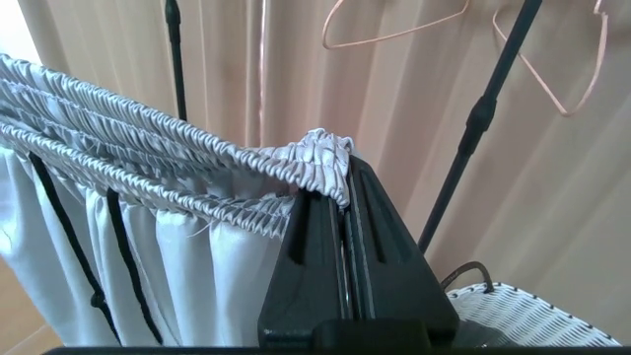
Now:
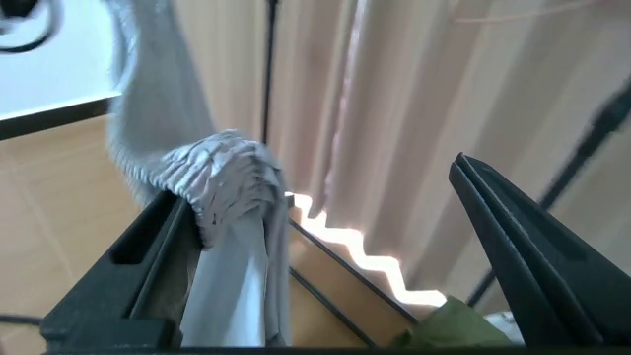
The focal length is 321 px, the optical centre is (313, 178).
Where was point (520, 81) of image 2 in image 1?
[414, 87]
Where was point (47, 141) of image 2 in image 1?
out of view
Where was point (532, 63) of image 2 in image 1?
[422, 71]
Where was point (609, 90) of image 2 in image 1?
[484, 92]
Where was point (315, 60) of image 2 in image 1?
[228, 76]
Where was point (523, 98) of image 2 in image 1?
[419, 102]
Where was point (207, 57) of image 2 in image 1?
[117, 77]
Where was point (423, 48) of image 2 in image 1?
[328, 61]
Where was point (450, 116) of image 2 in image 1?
[360, 123]
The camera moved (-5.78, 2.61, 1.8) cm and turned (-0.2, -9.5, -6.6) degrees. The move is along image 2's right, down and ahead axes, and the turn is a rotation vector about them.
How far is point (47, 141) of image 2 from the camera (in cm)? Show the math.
Same point in image 1: out of view, so can't triangulate
Estimated depth ≈ 149.9 cm
